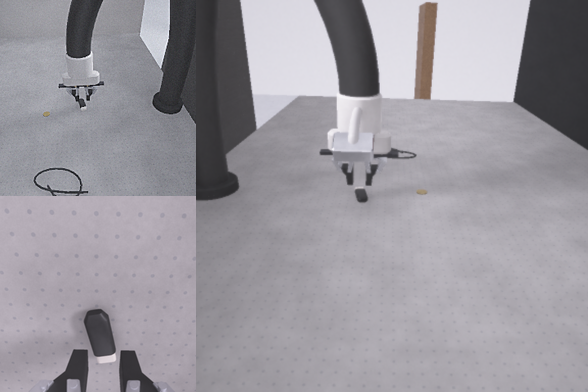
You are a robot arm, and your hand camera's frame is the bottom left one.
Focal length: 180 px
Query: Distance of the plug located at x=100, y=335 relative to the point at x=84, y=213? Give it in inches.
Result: 3 inches
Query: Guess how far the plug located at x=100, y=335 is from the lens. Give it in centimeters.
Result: 14 centimeters
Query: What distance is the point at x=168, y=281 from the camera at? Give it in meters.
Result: 0.13 meters
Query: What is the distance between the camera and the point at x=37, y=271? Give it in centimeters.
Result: 13 centimeters
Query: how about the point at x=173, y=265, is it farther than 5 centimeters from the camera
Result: Yes
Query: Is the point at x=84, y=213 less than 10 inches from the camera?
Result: Yes
